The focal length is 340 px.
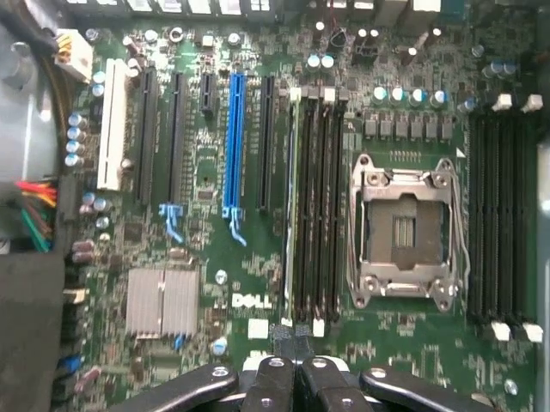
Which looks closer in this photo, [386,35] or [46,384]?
[46,384]

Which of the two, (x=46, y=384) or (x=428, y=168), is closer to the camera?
(x=46, y=384)

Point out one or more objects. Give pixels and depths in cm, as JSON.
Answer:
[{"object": "motherboard", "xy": [216, 172], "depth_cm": 23.2}, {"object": "cpu socket", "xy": [404, 233], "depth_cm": 22.6}]

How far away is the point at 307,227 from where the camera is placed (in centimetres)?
22.5

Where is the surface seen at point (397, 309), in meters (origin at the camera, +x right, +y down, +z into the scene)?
(0.082, 0.067, 0.226)

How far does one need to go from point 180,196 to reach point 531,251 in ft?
0.79

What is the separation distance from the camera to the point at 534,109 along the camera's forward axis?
218mm

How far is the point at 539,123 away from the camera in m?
0.23

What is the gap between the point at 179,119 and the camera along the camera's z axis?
227mm

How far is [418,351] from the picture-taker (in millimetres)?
224

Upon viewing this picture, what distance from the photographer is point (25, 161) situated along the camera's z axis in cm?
20.3

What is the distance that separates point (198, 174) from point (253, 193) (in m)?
0.04

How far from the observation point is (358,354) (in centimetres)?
22.4

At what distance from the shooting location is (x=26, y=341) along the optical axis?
17.3cm

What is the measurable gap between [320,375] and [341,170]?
0.528ft

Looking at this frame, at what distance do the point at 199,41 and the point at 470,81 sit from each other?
0.630ft

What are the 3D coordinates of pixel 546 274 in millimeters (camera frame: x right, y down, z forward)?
(178, 42, 219)
